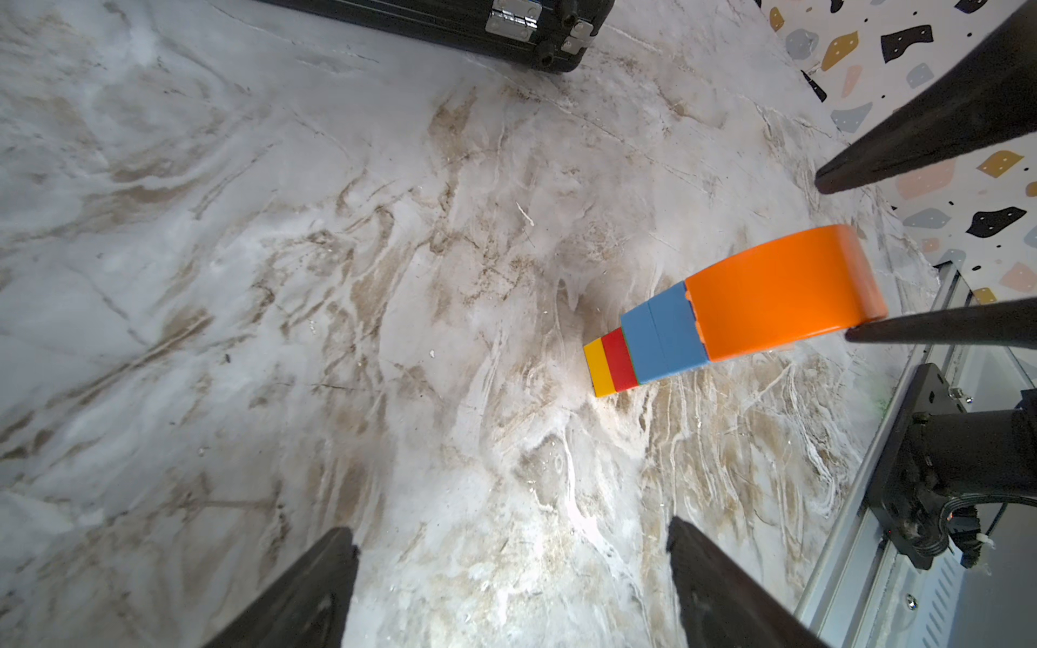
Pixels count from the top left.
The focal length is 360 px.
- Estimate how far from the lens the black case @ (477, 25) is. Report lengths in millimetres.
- ~239 millimetres
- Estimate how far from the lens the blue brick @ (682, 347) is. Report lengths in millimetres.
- ~146 millimetres
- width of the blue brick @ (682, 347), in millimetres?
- ~17 millimetres
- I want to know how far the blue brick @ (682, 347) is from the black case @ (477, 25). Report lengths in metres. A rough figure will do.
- ~0.23 metres
